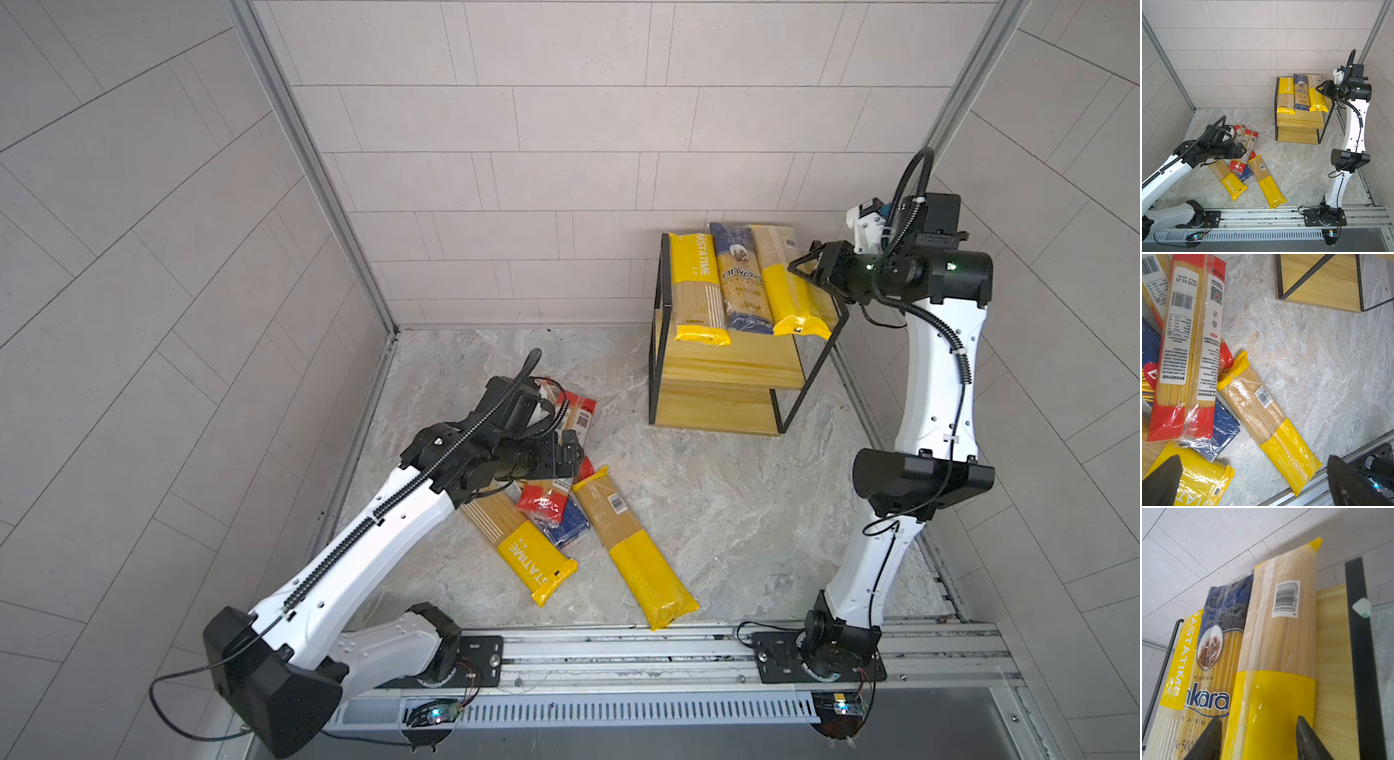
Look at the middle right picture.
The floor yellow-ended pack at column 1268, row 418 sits 22.6 cm from the gripper's fingertips.
